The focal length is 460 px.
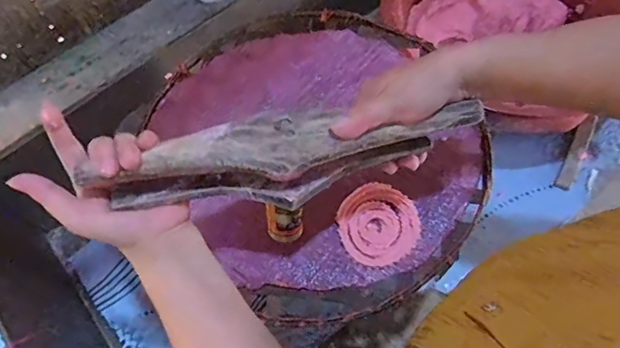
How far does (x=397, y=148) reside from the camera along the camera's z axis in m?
0.401

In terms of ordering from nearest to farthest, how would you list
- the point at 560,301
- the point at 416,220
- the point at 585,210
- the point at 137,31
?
the point at 560,301
the point at 416,220
the point at 585,210
the point at 137,31

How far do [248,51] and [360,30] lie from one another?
142mm

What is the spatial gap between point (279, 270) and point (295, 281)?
2.1 centimetres

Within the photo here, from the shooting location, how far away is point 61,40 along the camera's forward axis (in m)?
0.747

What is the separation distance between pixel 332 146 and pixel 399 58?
0.247m

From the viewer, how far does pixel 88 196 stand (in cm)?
36.2

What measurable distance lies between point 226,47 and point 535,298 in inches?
17.81

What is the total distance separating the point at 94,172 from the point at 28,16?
48.6cm

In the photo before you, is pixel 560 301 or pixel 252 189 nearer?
pixel 560 301

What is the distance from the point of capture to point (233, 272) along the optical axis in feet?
1.487

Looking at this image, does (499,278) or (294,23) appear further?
(294,23)

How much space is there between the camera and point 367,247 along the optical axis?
1.483ft

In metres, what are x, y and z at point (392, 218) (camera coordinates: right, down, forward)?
(0.083, 0.045, 0.464)

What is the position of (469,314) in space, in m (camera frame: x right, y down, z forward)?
(0.126, 0.111, 0.367)

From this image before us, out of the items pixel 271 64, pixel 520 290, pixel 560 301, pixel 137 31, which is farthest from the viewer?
pixel 137 31

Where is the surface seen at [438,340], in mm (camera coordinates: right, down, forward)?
(99, 129, 358)

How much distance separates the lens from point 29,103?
707 mm

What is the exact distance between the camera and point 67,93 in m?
0.714

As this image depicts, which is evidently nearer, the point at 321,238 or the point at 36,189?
the point at 36,189

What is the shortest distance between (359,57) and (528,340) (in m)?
0.367

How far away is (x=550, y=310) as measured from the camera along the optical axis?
1.036 ft

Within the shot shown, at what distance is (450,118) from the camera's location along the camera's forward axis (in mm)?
372
